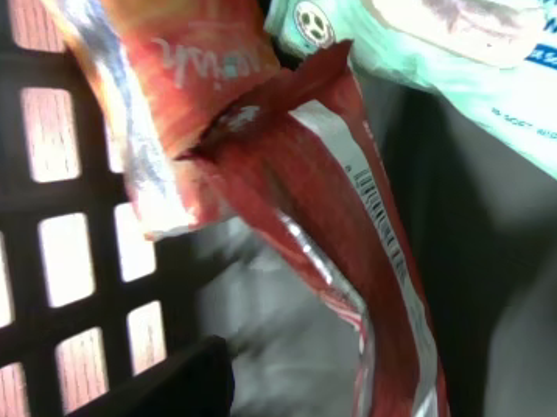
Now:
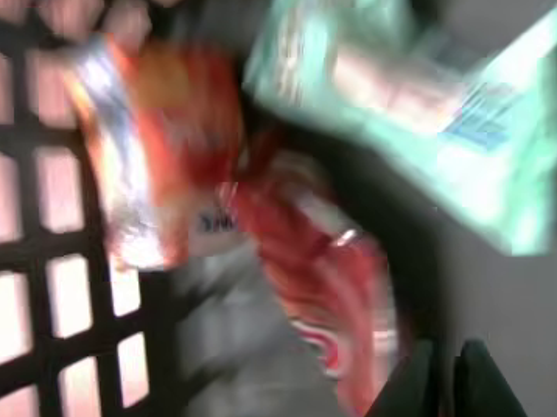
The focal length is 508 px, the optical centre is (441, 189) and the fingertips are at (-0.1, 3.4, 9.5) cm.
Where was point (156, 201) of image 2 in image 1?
[165, 148]
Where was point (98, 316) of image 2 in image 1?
[103, 282]
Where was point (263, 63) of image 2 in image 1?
out of view
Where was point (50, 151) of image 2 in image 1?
[37, 86]
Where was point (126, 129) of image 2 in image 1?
[117, 58]
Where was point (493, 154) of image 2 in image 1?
out of view
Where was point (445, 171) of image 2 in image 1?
[532, 110]
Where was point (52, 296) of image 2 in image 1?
[44, 258]
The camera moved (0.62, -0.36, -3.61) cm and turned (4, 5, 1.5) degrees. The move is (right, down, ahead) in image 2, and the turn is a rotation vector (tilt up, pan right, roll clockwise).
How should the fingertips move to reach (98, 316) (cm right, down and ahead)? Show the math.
In image 1: (103, 282)
Lens distortion: small
Without the rotation = (103, 282) rotated by (-4, -5, -1.5) degrees = (32, 337)
Disparity in x = 32 − 98 = -66 px
Pixels from centre = 32 − 441 = -409 px
Depth = (focal length × move right − pixels from centre × move ahead) ÷ disparity = (508 × 0.62 − (-409) × (-3.61)) ÷ (-66) = (314.96 − 1476.49) ÷ (-66) = -1161.53 ÷ (-66) = 17.6 cm
Right of the camera ≈ -12.1 cm
Down from the camera ≈ 4.5 cm
From the fingertips = (right, down, depth) − fingertips = (-12.1, 4.5, 17.6) − (-0.1, 3.4, 9.5) = (-12.0, 1.1, 8.1) cm
Would closing now pinch that exact spot? no
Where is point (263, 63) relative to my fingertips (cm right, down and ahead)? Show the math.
In image 1: out of view, so can't triangulate
Depth by eye ≈ 17.8 cm
Right of the camera = (x − centre x) × depth ÷ focal length = (263 − 441) × 17.8 ÷ 508 = -6.2 cm
Down from the camera = (y − centre y) × depth ÷ focal length = (63 − 189) × 17.8 ÷ 508 = -4.4 cm
From the fingertips = (right, down, depth) − fingertips = (-6.2, -4.4, 17.8) − (-0.1, 3.4, 9.5) = (-6.1, -7.8, 8.3) cm
Would closing now pinch that exact spot? no
